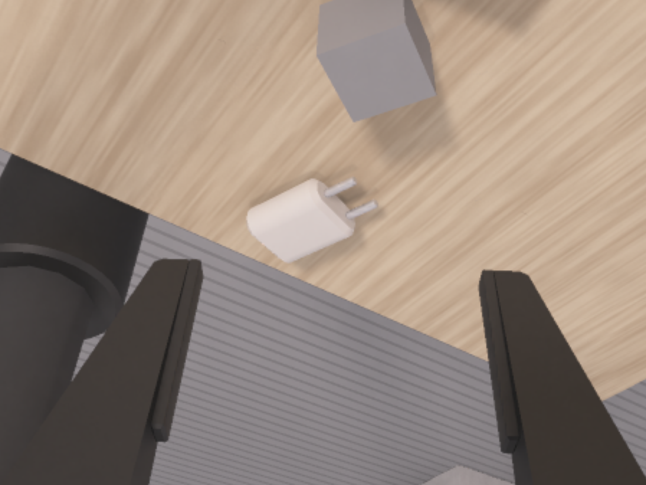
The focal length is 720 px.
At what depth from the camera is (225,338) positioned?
1.753 m

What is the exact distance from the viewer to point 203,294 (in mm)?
1620

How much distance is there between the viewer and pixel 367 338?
173.6 cm

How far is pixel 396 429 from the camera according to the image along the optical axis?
208.1cm

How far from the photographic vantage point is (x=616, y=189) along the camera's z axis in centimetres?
35.5

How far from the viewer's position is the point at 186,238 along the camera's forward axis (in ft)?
4.844

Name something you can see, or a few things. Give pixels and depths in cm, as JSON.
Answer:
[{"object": "plug", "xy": [305, 219], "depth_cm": 35.3}, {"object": "block", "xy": [376, 49], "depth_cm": 25.7}]

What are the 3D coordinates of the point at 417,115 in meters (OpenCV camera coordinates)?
(0.043, -0.058, 0.324)

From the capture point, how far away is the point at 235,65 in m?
0.307

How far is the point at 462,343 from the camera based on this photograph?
464mm
